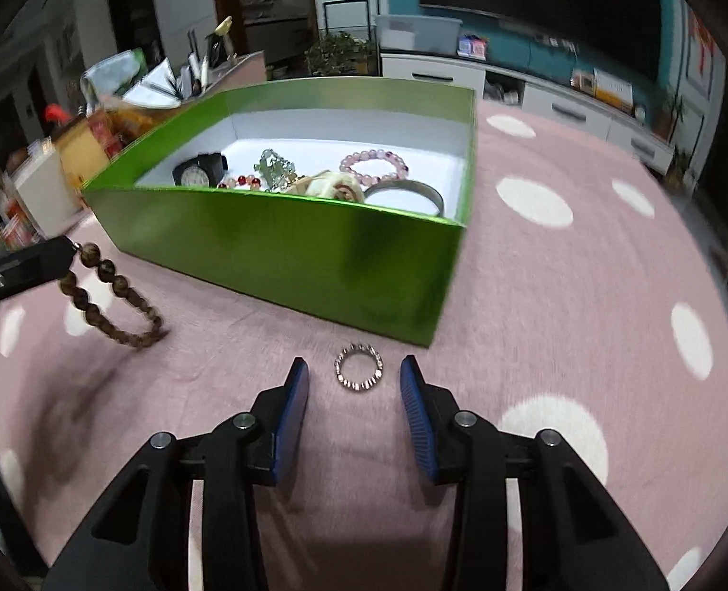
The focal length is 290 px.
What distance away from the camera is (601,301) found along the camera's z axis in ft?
0.477

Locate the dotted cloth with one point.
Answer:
(574,290)

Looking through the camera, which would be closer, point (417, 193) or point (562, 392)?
point (562, 392)

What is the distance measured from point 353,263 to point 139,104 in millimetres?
432

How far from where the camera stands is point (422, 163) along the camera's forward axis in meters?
0.238

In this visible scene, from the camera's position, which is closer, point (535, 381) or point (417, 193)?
point (535, 381)

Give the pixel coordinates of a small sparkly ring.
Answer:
(358, 368)

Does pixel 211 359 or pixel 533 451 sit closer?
pixel 533 451

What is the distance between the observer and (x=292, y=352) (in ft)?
0.450

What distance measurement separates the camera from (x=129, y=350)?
13.7 cm

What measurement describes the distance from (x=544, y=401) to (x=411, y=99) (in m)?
0.249

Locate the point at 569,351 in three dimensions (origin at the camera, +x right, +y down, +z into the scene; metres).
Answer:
(0.111, 0.031, 0.128)

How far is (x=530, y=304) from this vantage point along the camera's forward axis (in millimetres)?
148

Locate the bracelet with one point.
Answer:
(108, 300)

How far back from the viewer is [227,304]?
0.157m

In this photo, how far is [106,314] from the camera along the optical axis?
0.154 m

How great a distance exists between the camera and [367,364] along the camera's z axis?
0.432ft

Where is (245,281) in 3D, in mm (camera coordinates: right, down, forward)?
(-62, -7, 145)

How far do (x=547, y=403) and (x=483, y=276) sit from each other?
8.1 centimetres

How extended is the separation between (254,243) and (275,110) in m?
0.234
